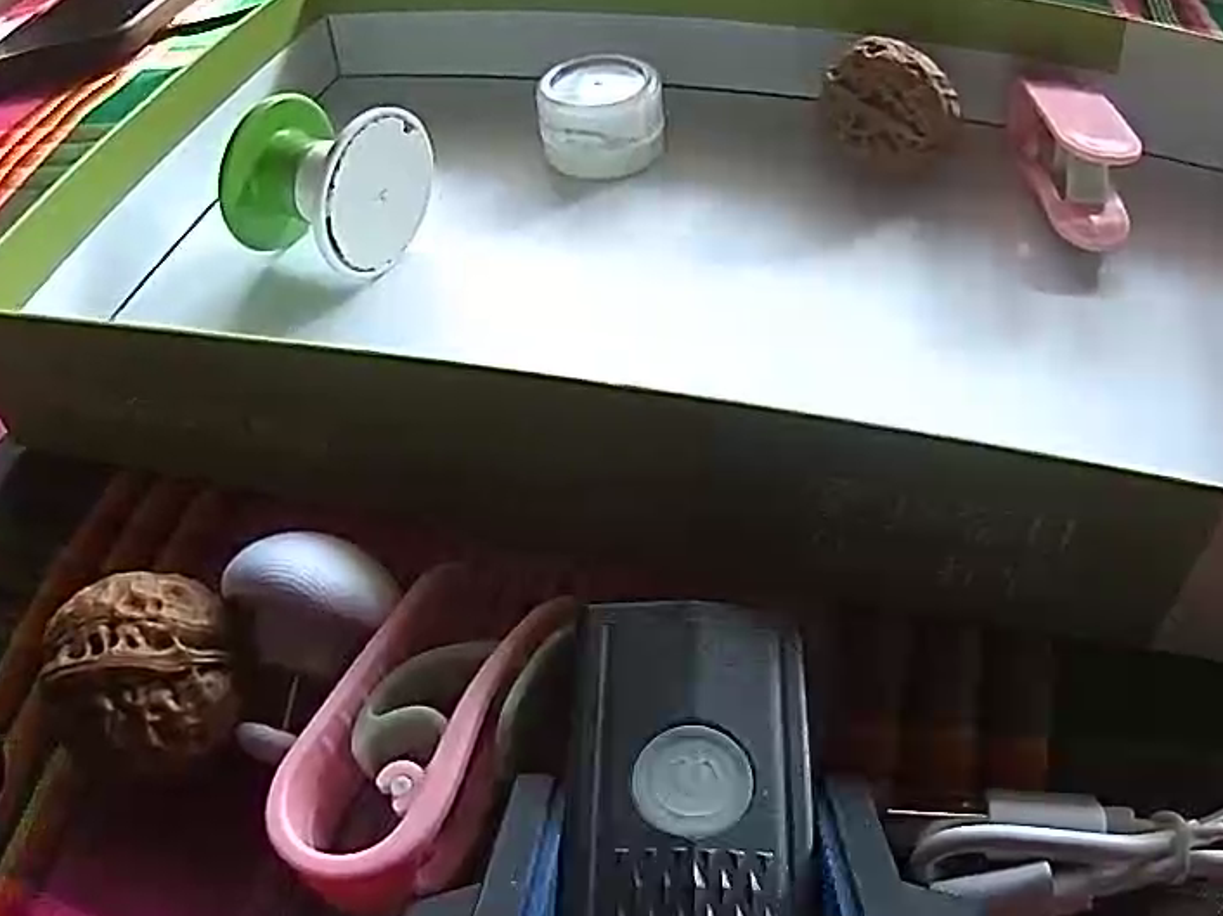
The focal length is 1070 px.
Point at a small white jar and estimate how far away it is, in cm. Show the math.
Location: (596, 118)
Edges: (537, 118), (664, 118)
Size in the image = 664 - 537 = 127 px
True size ≈ 2.7 cm
Depth = focal length * true size / size in the image = 1070 * 2.7 / 127 = 22.7 cm
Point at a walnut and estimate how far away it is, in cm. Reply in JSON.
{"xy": [891, 104], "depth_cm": 20.2}
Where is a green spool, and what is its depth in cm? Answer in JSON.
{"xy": [321, 186], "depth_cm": 17.7}
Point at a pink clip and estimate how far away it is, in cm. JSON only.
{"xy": [1074, 158], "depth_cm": 18.7}
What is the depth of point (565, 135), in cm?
21.4
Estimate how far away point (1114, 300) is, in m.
0.192
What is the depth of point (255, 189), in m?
0.191
